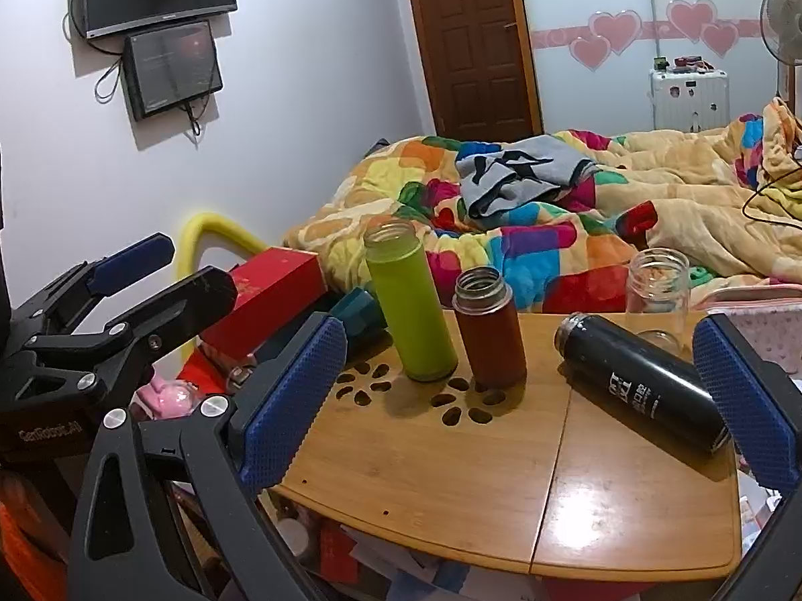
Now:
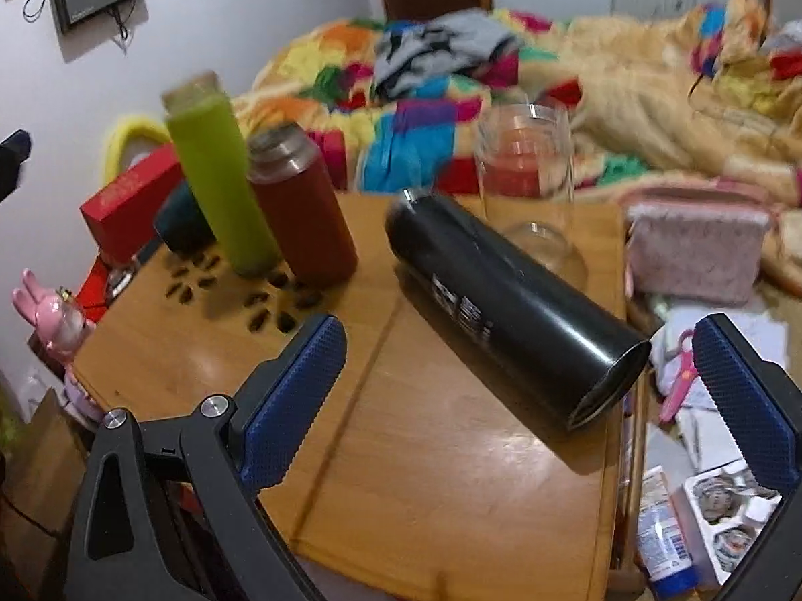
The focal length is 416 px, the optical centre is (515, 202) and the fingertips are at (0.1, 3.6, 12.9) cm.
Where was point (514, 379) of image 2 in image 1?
[671, 429]
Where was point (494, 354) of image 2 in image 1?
[657, 416]
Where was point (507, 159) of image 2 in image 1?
[651, 291]
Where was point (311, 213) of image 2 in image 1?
[505, 335]
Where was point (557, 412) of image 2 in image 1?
[704, 443]
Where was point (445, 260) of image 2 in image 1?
[619, 361]
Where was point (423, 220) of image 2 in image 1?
[593, 335]
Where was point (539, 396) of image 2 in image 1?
[691, 436]
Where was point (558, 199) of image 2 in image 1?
[675, 312]
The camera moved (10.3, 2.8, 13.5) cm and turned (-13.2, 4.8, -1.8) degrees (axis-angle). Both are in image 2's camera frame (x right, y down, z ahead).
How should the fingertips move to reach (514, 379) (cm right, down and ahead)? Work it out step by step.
In image 1: (671, 429)
Lens distortion: too large to triangulate
Estimated depth ~ 21.6 cm
Right of the camera ~ 0.0 cm
Down from the camera ~ 9.8 cm
Offset = (right, down, depth) - fingertips = (0.0, 9.8, 21.6) - (0.1, 3.6, 12.9) = (-0.1, 6.2, 8.7) cm
Between the fingers? no
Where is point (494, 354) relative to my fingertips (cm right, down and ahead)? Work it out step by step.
In image 1: (657, 416)
Lens distortion: too large to triangulate
Estimated depth ~ 22.0 cm
Right of the camera ~ -1.2 cm
Down from the camera ~ 8.4 cm
Offset = (right, down, depth) - fingertips = (-1.2, 8.4, 22.0) - (0.1, 3.6, 12.9) = (-1.3, 4.8, 9.1) cm
Between the fingers? no
